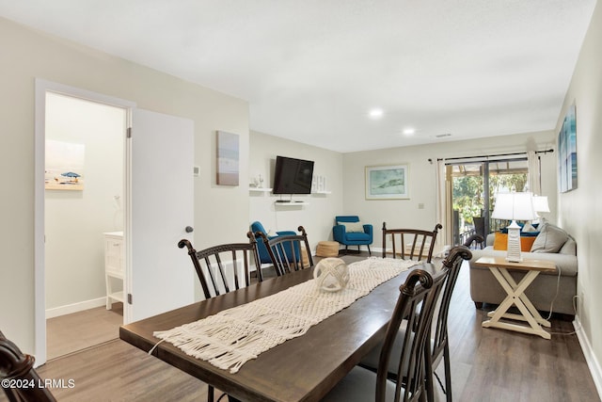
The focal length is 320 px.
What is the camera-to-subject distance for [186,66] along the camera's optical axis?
9.49 ft

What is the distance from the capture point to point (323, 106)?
4.14m

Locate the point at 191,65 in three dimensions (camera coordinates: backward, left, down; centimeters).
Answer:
(-287, 98, -121)

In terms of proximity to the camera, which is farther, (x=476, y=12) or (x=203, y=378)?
(x=476, y=12)

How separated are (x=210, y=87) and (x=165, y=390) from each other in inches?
109

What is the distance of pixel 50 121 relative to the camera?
139 inches

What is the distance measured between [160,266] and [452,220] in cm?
590

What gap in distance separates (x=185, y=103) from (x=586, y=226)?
3665 millimetres

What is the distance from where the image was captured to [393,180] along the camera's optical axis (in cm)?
725

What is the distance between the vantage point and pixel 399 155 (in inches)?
283

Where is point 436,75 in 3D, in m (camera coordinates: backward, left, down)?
(-3.13, -1.32, -1.21)

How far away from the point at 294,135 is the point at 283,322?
4.96m

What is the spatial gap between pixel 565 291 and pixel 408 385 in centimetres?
294

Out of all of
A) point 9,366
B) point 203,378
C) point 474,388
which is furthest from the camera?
point 474,388

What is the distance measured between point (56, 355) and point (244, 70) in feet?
9.24

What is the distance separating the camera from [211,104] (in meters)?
3.47

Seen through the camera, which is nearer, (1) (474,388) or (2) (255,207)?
(1) (474,388)

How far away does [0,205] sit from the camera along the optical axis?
7.02 feet

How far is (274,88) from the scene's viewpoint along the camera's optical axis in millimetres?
3445

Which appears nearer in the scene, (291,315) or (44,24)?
(291,315)

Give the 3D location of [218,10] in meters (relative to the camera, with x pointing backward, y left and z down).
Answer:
(-2.08, 0.53, -1.23)

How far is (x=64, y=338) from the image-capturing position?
2842 mm

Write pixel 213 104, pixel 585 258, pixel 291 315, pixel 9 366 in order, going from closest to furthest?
pixel 9 366
pixel 291 315
pixel 585 258
pixel 213 104
